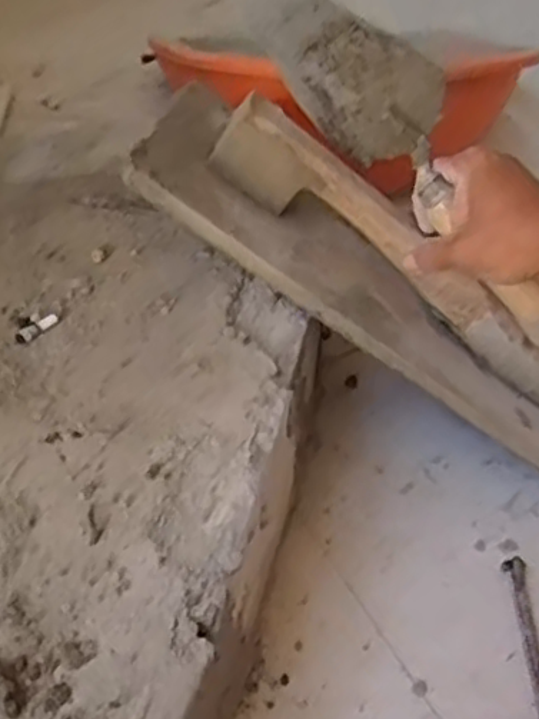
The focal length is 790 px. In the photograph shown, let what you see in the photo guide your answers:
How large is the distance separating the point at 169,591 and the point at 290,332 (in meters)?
0.221

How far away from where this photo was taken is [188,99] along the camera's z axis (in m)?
0.650

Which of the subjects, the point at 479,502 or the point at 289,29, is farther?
the point at 479,502

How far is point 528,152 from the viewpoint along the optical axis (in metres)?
1.062

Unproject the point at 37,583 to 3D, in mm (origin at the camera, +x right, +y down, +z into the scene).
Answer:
(-137, 133, 457)

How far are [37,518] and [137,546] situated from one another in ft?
0.217

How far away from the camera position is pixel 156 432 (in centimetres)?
52.9

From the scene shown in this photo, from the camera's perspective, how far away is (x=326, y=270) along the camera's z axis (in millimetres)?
620

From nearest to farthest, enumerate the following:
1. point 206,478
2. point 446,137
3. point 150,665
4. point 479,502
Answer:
point 150,665, point 206,478, point 479,502, point 446,137

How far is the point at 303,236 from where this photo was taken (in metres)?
0.633

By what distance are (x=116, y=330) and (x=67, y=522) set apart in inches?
6.36

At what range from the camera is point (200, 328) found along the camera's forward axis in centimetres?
58.7

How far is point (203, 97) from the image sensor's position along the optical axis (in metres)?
0.660

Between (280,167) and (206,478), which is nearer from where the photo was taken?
(206,478)

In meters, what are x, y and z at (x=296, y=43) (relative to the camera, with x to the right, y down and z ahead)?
(0.018, -0.212, 0.564)

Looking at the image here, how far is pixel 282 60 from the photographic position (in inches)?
22.72

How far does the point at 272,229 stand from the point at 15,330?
0.203 metres

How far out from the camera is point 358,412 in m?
0.744

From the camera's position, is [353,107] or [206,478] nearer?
[206,478]

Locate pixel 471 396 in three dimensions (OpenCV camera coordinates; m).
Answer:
(0.160, 0.030, 0.632)

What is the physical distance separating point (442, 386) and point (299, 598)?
0.202 metres

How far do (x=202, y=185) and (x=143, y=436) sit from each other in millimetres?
187

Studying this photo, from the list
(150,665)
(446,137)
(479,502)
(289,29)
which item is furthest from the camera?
(446,137)
